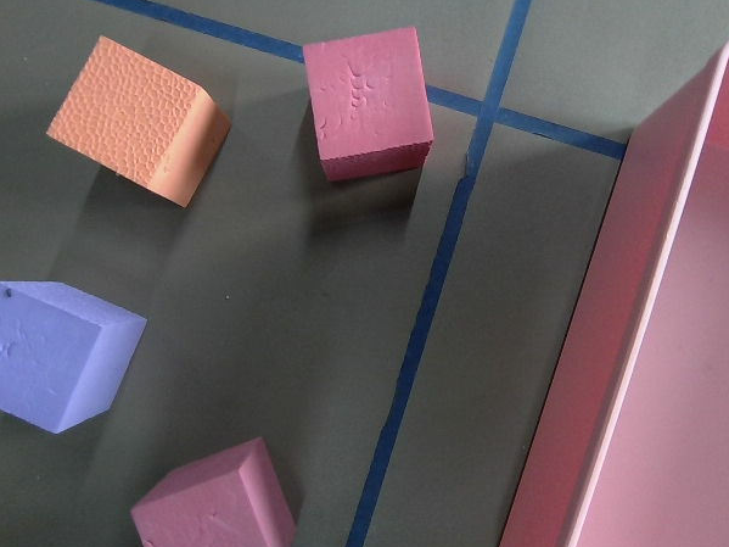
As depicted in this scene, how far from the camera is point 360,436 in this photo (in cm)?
34.2

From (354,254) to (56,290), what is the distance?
172 mm

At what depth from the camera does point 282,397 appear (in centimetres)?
34.4

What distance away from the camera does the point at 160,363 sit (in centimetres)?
34.6

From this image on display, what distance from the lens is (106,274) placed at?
13.72 inches

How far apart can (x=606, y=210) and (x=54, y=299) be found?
1.056 feet

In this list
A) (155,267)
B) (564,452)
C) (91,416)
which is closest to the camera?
(564,452)

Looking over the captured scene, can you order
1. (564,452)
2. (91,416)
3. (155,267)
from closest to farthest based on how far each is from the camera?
(564,452), (91,416), (155,267)

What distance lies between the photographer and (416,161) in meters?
0.33

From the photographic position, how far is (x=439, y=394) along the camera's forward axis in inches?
13.47

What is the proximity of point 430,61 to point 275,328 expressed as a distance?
0.19 meters

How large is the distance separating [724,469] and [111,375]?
367 mm

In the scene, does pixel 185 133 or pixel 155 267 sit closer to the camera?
pixel 185 133

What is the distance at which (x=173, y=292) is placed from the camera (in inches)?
13.67

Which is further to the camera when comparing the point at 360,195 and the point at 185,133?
the point at 360,195

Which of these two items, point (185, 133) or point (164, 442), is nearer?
point (185, 133)

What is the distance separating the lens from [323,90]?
0.29 m

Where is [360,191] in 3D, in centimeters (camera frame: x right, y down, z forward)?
(-0.2, -5.0, 34.7)

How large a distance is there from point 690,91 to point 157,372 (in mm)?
329

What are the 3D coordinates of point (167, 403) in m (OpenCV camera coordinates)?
(-0.120, 0.080, 0.346)

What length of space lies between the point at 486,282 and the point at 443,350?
0.05 m

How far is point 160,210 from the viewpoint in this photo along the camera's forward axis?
1.144 feet

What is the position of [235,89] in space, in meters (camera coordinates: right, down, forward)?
(-0.080, -0.114, 0.350)
